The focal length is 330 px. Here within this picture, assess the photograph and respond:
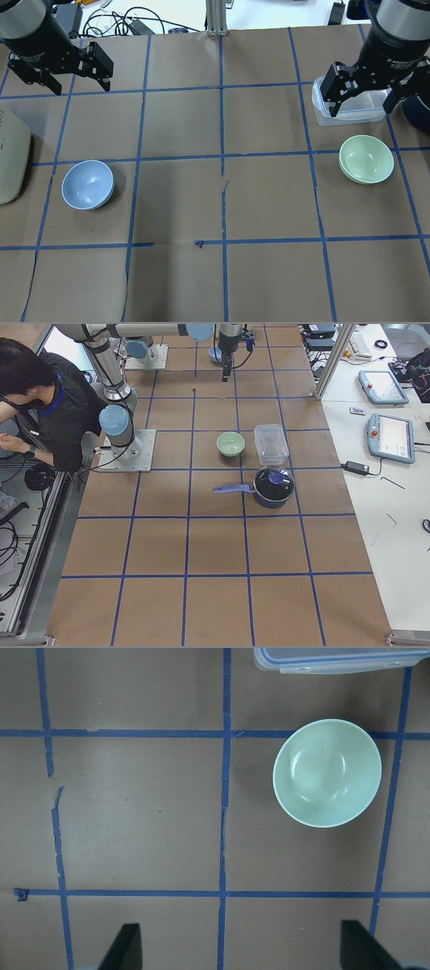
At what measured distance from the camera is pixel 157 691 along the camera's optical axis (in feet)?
1.432

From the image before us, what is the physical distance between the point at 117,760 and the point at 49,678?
0.137m

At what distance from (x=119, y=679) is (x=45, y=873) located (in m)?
0.308

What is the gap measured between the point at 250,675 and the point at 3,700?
33.3cm

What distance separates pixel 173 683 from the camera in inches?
17.09

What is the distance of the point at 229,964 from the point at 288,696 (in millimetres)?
426

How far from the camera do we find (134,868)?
0.496 metres

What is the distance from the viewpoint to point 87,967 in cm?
53.9

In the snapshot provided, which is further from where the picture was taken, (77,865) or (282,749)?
(77,865)

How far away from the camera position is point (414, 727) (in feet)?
1.464

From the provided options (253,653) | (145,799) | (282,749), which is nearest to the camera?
(282,749)

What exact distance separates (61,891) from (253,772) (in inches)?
13.65

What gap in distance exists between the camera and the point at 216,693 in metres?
0.437

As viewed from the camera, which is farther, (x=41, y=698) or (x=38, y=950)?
(x=38, y=950)

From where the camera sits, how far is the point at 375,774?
0.411 meters

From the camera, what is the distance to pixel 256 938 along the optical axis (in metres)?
0.525

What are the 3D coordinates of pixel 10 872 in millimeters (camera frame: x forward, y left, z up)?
(497, 311, -97)

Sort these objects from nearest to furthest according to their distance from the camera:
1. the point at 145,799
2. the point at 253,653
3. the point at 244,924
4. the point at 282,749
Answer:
the point at 282,749, the point at 253,653, the point at 145,799, the point at 244,924

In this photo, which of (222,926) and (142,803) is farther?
(222,926)

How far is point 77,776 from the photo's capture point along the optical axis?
1.519 feet

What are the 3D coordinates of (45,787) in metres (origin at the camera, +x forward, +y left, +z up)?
(0.466, 0.242, 0.031)

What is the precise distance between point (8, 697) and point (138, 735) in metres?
0.179

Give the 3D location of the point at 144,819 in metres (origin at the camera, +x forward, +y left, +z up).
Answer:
(0.478, 0.104, -0.014)
